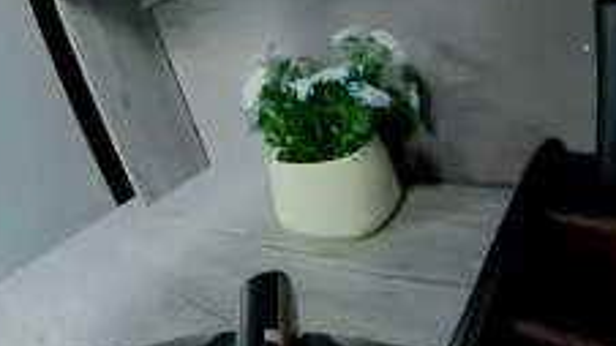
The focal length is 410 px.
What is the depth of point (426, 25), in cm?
35.1
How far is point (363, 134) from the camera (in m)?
0.358
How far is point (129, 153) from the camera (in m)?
0.579
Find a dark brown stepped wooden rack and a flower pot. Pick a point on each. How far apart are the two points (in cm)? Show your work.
Dark brown stepped wooden rack: at (609, 298), depth ≈ 13.5 cm
Flower pot: at (350, 197), depth ≈ 36.2 cm
Gap in the image plane ≈ 7.0 cm
Depth gap = 36.2 − 13.5 = 22.7 cm
Distance = √(gap in the image plane² + depth gap²) = √(7.0² + 22.7²) = 23.8 cm
